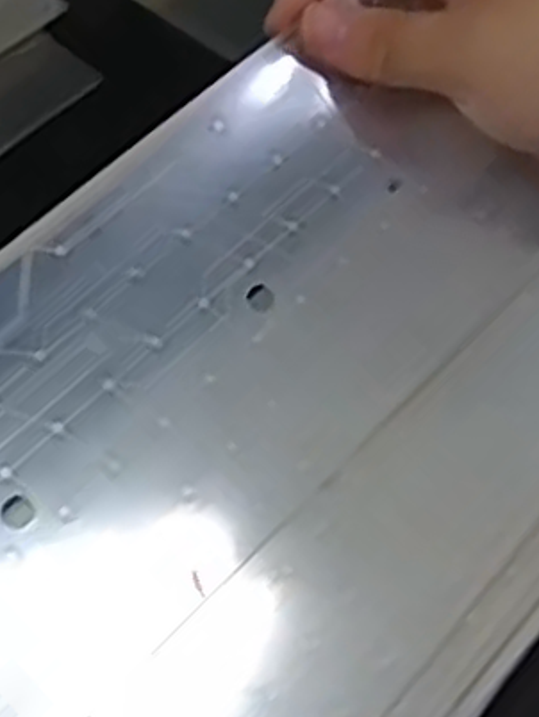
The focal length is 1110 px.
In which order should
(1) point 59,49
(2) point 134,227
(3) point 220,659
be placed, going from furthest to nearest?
(1) point 59,49, (2) point 134,227, (3) point 220,659

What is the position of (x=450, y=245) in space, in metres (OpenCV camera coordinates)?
(0.058, -0.036, 0.352)

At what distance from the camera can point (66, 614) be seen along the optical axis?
0.296m

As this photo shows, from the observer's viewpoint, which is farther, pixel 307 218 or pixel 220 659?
pixel 307 218

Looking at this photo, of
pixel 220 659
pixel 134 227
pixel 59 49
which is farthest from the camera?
pixel 59 49

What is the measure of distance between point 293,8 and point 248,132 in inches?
1.60

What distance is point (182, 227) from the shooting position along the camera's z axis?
0.330 metres

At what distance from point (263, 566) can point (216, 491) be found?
0.025m

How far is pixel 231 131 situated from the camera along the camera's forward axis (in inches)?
13.13

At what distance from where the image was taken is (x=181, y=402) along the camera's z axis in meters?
0.322

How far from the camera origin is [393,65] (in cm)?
33.2

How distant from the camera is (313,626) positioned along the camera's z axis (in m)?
0.303

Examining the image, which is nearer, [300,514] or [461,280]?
[300,514]

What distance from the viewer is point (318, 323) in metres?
0.337

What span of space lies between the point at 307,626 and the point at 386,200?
0.133m

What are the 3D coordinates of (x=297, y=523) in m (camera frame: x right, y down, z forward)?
(0.008, 0.046, 0.316)

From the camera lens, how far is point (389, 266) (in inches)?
13.64

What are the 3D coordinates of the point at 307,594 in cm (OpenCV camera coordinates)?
(1.0, 6.4, 30.6)

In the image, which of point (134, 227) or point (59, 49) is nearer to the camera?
point (134, 227)

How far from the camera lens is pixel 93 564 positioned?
303 millimetres

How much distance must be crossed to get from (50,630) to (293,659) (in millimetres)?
64

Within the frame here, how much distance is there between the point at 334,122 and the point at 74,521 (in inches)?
5.72

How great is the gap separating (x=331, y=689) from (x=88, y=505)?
3.22 inches
